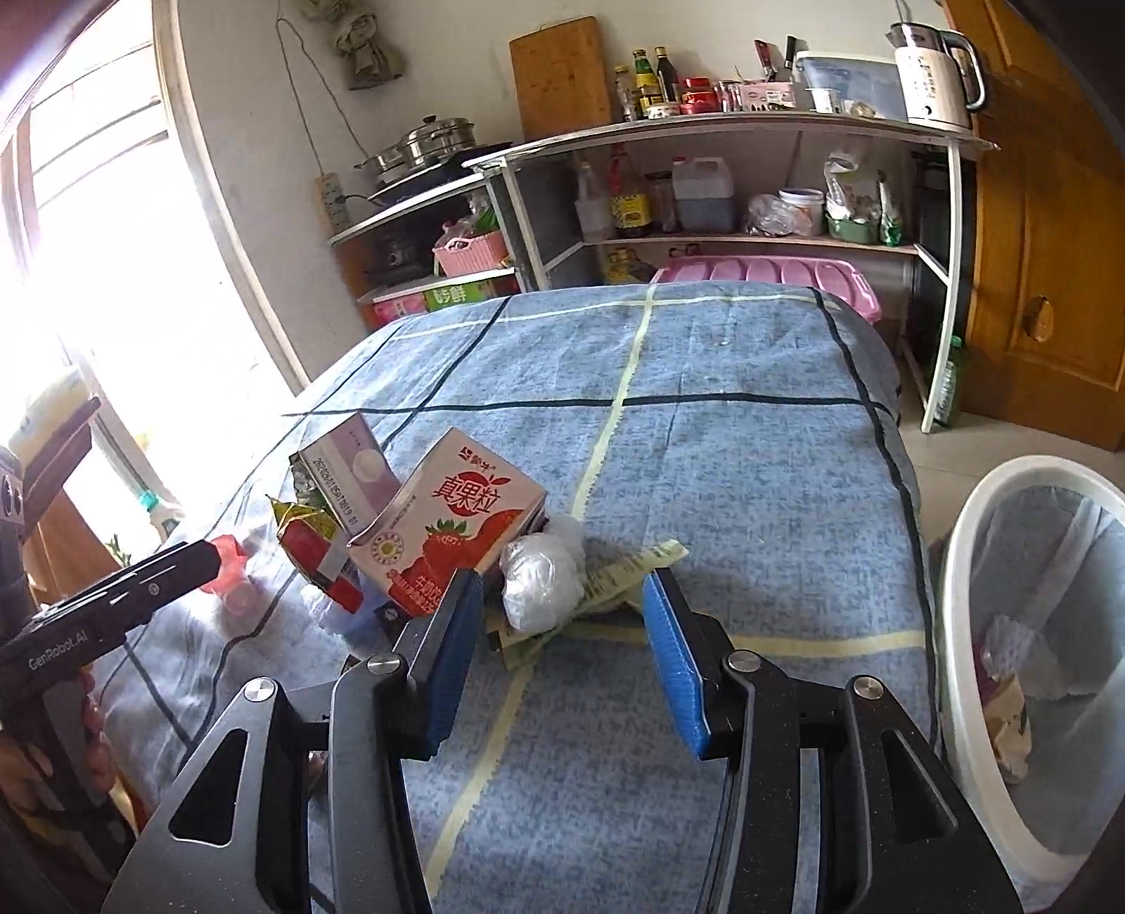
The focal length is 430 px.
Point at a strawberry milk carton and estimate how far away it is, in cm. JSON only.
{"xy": [450, 534], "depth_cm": 16.5}
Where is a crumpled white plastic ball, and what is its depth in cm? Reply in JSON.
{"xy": [541, 572], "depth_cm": 13.6}
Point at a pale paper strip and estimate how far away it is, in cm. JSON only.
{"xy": [619, 570], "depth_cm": 16.5}
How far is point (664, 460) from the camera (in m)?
0.223
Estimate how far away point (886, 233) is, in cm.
74.0
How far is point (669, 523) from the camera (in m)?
0.191
